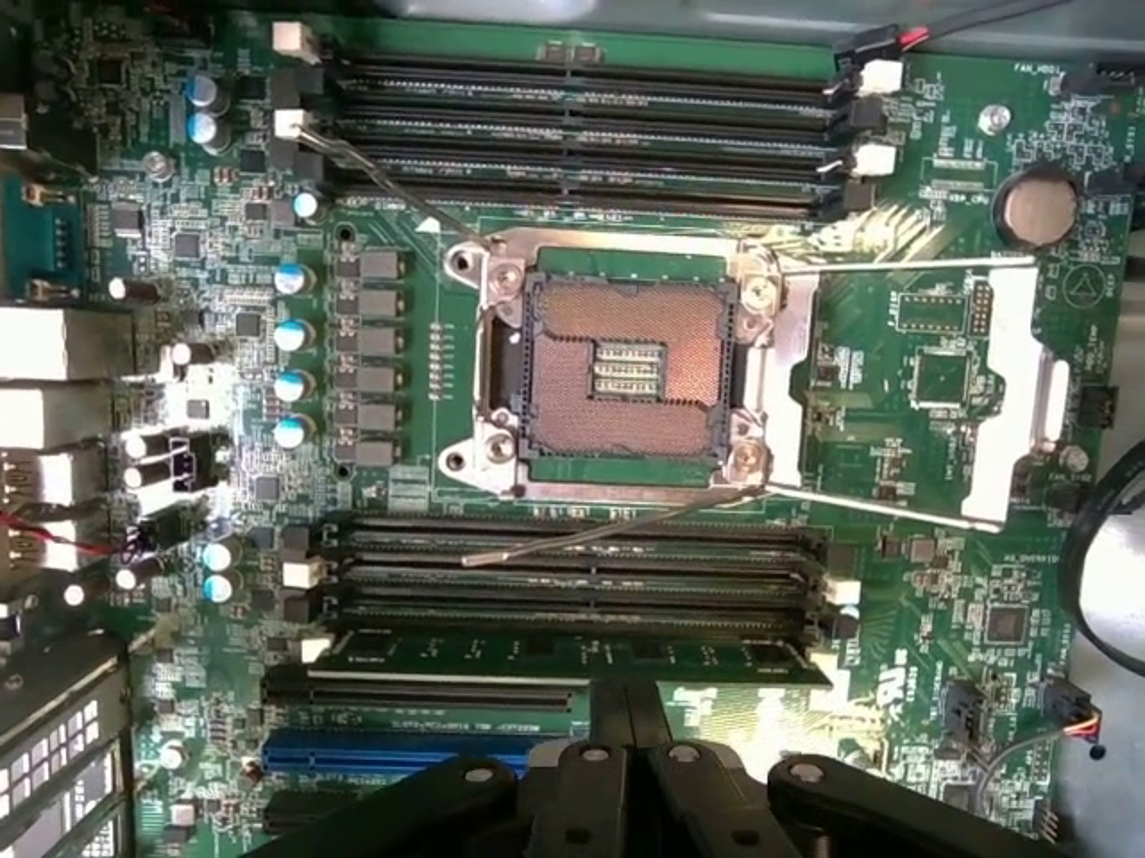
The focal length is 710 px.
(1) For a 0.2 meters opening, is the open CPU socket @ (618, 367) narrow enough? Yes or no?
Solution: yes
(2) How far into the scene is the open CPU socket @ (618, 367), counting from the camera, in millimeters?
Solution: 200 millimeters
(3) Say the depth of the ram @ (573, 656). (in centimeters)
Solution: 19.1 centimeters
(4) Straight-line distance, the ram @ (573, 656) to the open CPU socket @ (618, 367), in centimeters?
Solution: 8.1 centimeters
